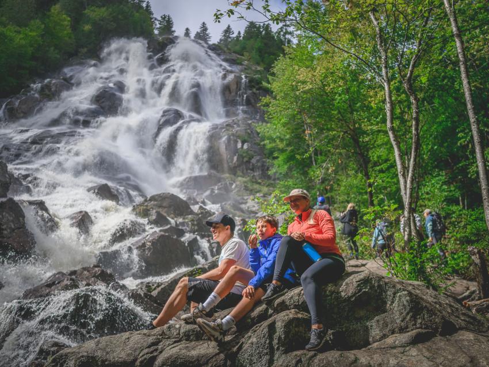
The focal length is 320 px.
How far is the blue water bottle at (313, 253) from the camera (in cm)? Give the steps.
Endpoints: (303, 243), (318, 260)
Physical size: about 27.3 cm
Size in the image = sqrt((318 - 303)^2 + (260 - 243)^2) = 23 px
Distance from the camera = focal length * physical size / size in the image = 320 * 27.3 / 23 = 379.8 cm
